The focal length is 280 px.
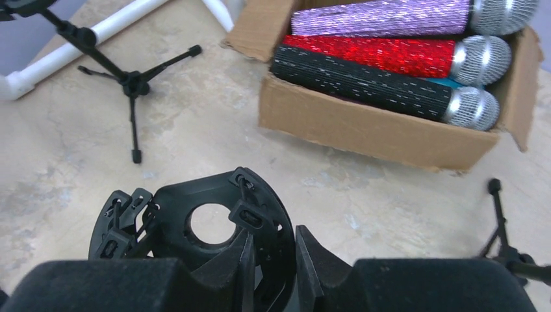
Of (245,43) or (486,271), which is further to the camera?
(245,43)

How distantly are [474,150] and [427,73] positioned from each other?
0.299ft

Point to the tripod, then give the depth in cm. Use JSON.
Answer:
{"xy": [133, 81], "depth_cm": 42.5}

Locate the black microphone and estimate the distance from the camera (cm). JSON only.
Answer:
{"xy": [357, 81], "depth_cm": 28.7}

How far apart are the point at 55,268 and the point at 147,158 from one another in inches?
17.34

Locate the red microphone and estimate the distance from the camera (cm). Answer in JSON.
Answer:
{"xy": [367, 54], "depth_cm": 29.9}

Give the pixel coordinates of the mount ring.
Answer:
(214, 208)

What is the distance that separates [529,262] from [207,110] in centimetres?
44.3

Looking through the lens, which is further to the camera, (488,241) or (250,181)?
(488,241)

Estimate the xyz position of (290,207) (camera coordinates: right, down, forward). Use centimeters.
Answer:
(1.4, 6.8, 39.6)

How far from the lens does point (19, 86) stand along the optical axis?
0.462 meters

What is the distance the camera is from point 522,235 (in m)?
0.360

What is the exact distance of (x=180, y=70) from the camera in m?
0.469

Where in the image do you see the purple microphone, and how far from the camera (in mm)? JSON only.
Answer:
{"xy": [380, 16], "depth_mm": 299}

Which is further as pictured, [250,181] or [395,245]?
[395,245]

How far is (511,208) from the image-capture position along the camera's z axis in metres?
0.369

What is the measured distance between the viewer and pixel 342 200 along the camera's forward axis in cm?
39.2

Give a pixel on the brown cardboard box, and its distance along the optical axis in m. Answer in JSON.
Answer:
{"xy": [364, 130], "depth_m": 0.300}

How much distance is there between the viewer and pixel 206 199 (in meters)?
0.151

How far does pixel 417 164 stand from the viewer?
0.313 metres

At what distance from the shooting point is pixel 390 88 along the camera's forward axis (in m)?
0.284

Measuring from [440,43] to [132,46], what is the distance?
0.477m

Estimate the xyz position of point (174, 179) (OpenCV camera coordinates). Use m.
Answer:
(-0.159, 0.030, 0.422)
